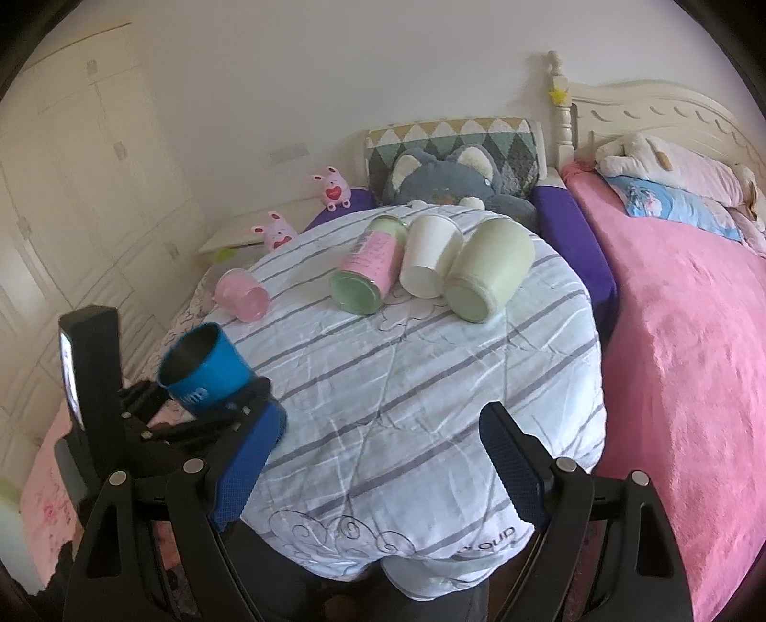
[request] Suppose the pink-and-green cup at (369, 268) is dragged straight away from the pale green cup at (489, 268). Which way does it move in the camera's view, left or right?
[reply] Left.
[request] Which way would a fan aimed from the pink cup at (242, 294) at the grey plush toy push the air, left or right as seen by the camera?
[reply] Right.
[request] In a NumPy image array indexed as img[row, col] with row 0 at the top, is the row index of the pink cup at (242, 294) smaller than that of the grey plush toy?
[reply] No.
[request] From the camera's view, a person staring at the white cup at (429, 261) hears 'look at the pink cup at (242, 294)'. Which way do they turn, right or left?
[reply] Left.
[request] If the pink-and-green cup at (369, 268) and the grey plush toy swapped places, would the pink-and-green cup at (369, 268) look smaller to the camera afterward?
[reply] Yes.
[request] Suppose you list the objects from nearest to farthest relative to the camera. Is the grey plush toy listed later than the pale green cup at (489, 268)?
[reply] Yes.
